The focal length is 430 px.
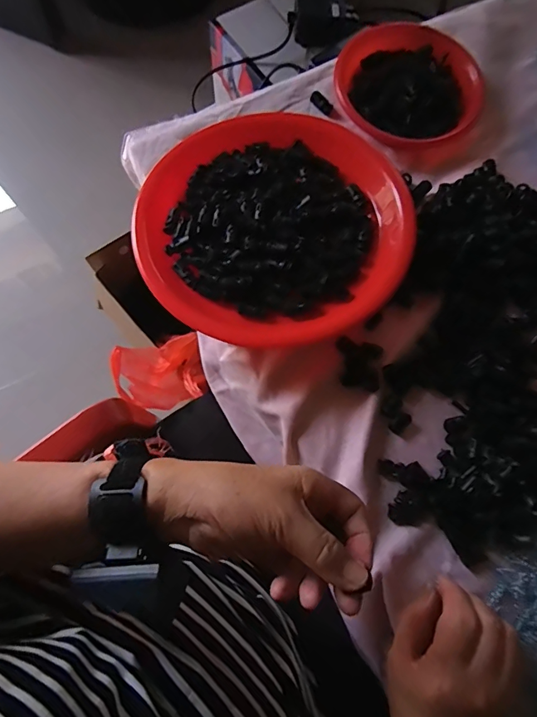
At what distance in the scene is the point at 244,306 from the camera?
0.392m

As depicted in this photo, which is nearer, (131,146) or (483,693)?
(483,693)

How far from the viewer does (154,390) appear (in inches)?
26.72

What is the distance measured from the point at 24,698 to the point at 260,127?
0.476m

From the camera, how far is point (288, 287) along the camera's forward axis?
40.1 cm

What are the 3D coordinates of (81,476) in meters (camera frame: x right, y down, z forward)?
(-0.121, 0.077, 0.282)

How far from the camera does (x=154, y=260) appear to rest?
0.402 metres

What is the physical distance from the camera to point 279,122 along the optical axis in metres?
0.447

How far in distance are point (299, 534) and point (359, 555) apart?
57 millimetres

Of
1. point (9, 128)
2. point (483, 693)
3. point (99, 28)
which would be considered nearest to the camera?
point (483, 693)

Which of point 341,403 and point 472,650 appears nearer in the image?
point 472,650

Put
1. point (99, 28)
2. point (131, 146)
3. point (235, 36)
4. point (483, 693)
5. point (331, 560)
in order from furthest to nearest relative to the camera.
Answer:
point (99, 28) > point (235, 36) > point (131, 146) > point (483, 693) > point (331, 560)

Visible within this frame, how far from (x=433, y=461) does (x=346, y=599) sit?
0.164 metres

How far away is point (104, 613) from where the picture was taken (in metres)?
0.295

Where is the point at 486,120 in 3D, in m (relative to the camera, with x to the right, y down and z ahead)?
(0.243, -0.266, 0.484)

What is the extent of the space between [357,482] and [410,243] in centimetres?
21.8

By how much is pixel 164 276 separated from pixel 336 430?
21.0 centimetres

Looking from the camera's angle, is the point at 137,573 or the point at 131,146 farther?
the point at 131,146

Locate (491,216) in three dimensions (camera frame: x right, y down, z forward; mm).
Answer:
(218, -139, 424)

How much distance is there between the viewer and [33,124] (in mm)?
1826

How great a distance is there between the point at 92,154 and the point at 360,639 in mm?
2296

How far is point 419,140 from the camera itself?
0.469m

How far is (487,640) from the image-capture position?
0.300 metres
